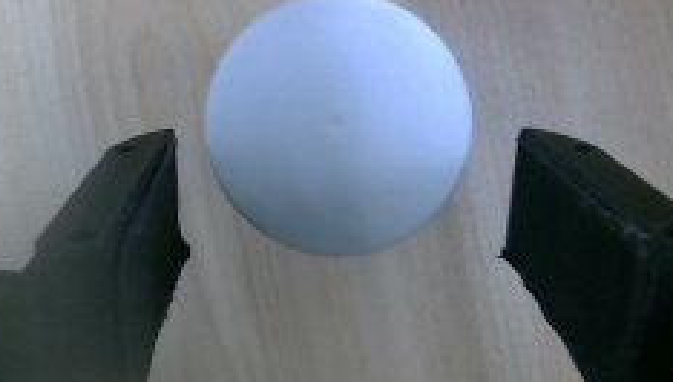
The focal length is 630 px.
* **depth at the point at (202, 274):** 15.6 cm.
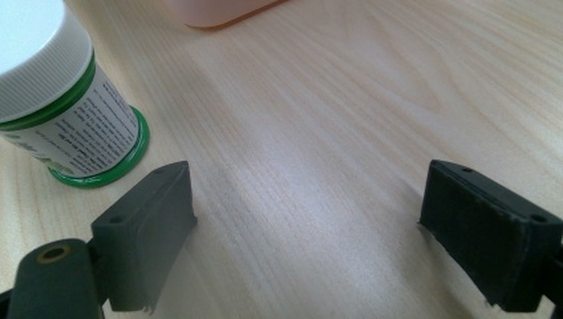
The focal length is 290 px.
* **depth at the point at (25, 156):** 11.5 cm.
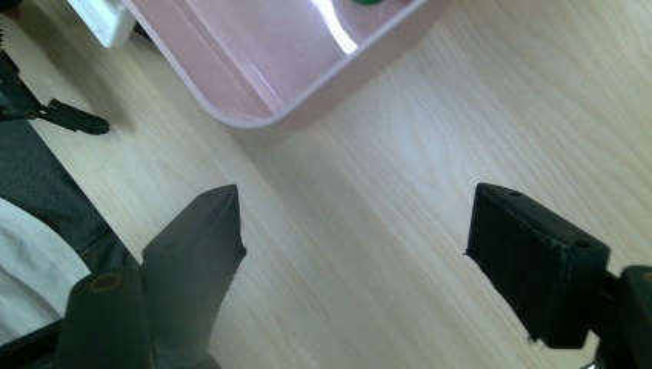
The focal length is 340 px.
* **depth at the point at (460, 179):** 26.3 cm.
